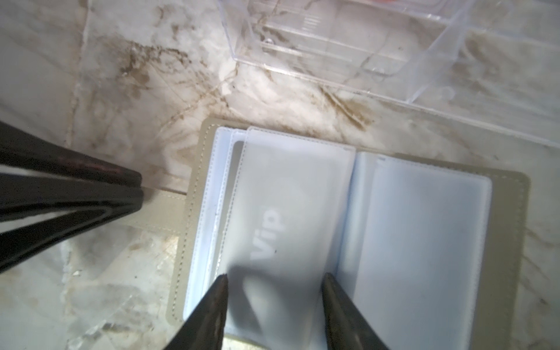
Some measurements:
### For alignment with the taupe card holder at (508,242), how should the TCP move across and up or down in its own frame (metres)? Use a full sentence.
Centering the claw on the taupe card holder at (508,242) means moving it 0.115 m to the right and 0.016 m up.

### How far in front of the end effector tip, along its axis, is the taupe card holder at (508,242) (metres)? Use a full sentence.
The axial distance from the jaws to the taupe card holder at (508,242) is 0.011 m.

